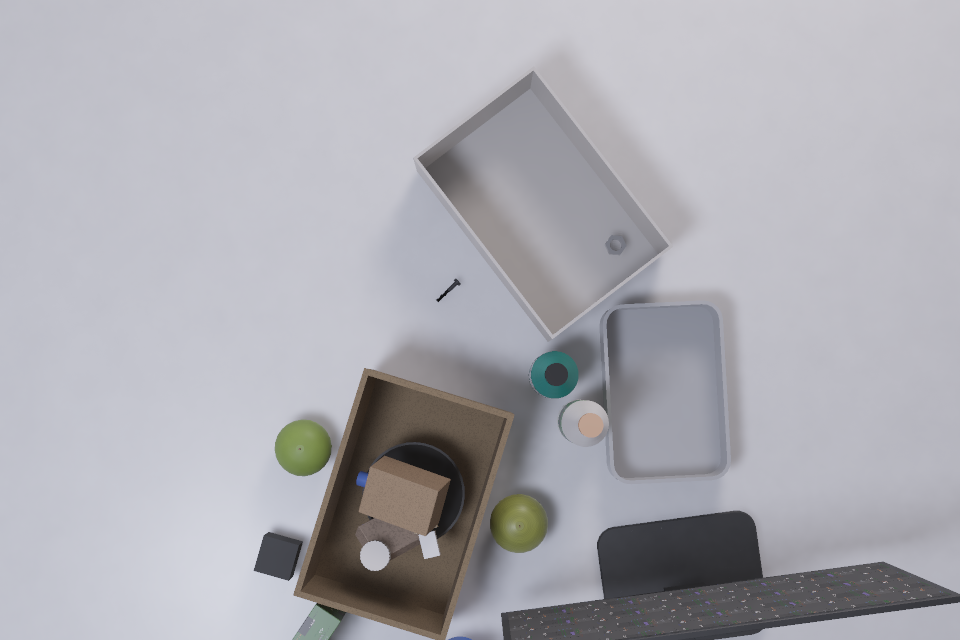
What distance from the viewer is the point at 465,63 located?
2.05m

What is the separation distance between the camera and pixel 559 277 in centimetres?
203.4

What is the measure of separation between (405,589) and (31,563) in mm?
516

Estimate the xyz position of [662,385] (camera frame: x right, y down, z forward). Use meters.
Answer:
(0.252, 0.091, 2.028)

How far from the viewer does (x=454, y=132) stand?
6.372 feet

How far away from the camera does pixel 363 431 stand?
2.02 meters

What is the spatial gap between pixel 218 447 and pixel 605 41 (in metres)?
0.78

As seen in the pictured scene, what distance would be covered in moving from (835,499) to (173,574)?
91.8cm

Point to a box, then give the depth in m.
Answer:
(404, 495), 1.860 m

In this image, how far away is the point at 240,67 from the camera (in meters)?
2.05

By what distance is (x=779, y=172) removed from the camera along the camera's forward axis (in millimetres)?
2045

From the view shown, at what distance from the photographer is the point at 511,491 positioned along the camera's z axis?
2023 millimetres

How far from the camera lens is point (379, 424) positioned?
6.642ft

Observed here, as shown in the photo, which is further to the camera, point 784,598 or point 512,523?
point 512,523

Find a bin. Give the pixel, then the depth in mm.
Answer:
[665,392], 2027 mm

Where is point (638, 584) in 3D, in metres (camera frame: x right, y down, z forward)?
(0.217, 0.362, 2.008)

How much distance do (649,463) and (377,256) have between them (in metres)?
0.47

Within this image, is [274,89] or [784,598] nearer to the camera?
[784,598]
